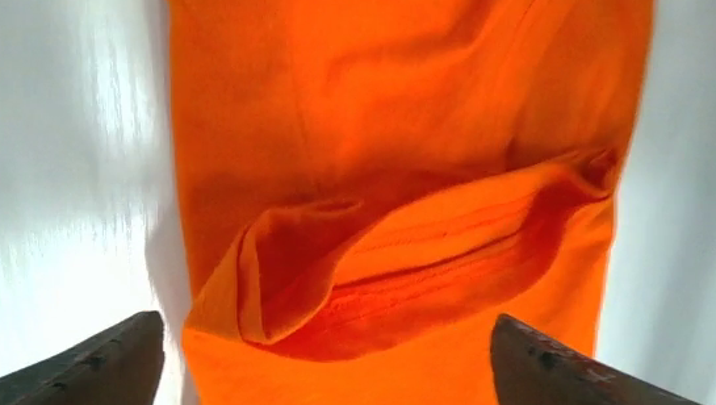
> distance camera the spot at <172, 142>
0.186 metres
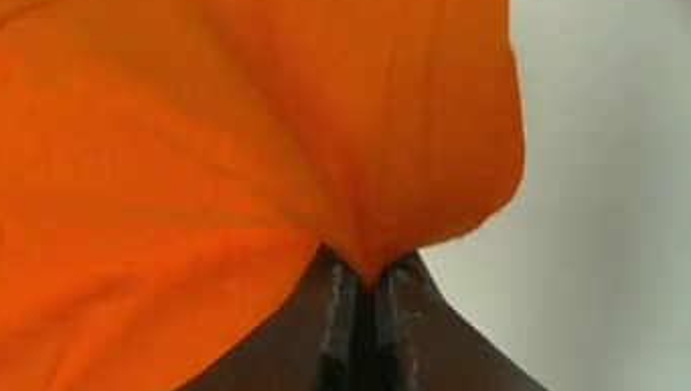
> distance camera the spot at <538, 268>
0.430 metres
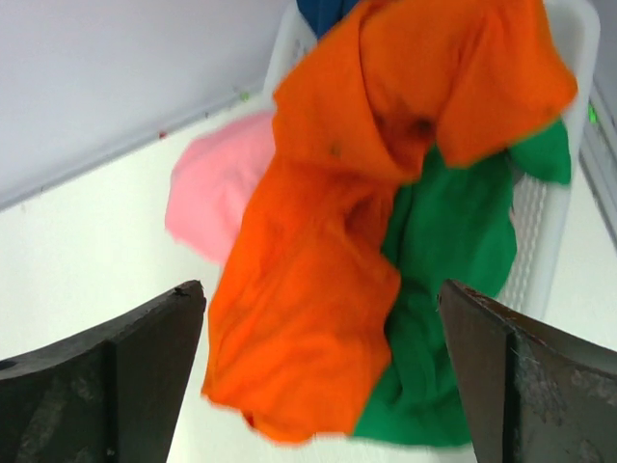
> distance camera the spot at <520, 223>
0.314 metres
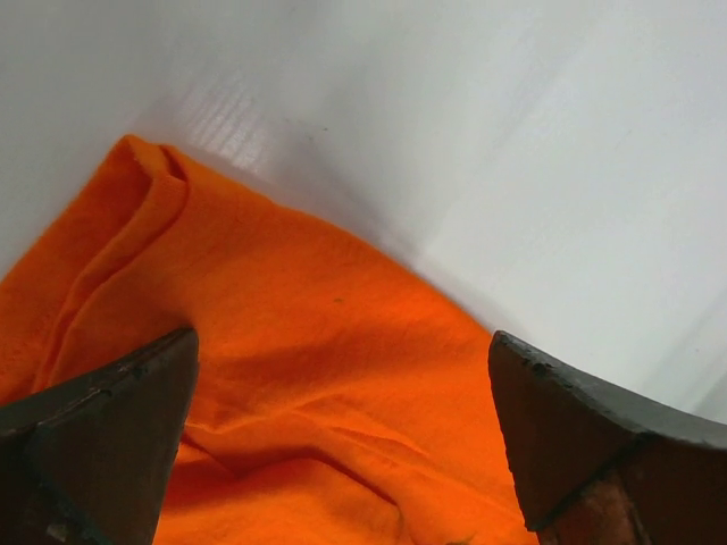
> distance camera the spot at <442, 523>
0.273 metres
